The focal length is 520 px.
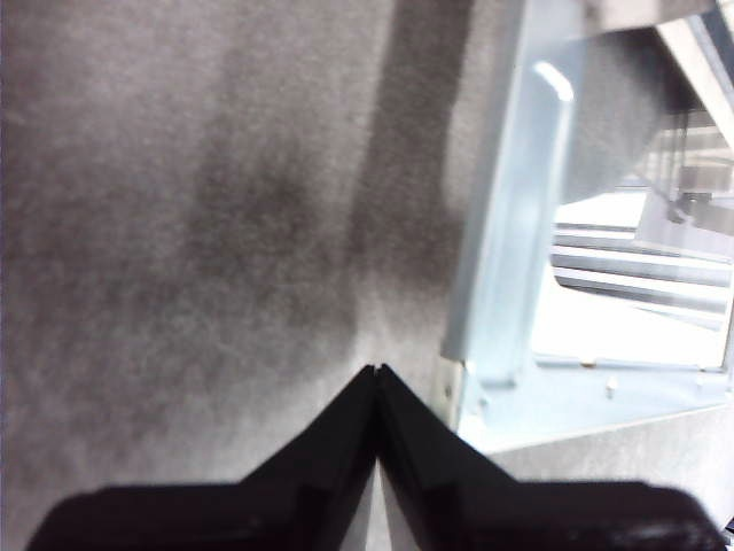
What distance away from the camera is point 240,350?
0.398 feet

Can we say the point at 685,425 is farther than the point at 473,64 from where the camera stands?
Yes

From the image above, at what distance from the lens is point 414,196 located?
0.16m

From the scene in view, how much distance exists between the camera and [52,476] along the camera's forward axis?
9.7cm

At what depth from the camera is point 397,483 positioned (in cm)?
9.3

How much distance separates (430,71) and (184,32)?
76 millimetres

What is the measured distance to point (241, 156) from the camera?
0.12m

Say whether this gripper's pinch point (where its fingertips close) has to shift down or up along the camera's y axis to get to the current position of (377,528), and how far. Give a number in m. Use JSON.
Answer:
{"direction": "down", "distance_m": 0.050}

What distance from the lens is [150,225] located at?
4.06 inches

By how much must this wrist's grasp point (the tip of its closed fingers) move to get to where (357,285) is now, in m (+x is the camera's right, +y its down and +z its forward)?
(-0.006, -0.027, 0.022)

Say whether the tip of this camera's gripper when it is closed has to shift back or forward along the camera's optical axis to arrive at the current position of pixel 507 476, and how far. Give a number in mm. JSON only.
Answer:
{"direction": "back", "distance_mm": 42}

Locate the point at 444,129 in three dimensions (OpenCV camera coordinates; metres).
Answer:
(0.021, -0.046, 0.162)

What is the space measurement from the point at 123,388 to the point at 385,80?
0.10 metres

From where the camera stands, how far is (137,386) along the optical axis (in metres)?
0.11

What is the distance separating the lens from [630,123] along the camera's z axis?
263 mm

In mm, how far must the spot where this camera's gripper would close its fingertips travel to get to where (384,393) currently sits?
12

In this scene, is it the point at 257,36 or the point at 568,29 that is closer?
the point at 257,36

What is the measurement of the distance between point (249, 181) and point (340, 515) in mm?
72

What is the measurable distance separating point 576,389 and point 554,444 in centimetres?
12.4

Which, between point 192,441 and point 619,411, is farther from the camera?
point 619,411

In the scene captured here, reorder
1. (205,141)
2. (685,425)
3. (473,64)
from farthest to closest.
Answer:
(685,425) > (473,64) > (205,141)

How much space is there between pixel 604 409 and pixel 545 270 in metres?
0.06

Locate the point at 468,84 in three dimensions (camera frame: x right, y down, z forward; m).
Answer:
(0.030, -0.062, 0.168)

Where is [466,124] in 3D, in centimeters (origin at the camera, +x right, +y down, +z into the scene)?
(3.0, -4.9, 17.0)

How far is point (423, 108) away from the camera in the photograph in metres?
0.15

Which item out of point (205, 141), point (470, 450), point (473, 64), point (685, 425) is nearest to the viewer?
point (470, 450)

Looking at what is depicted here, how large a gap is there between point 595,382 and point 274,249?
0.10 metres
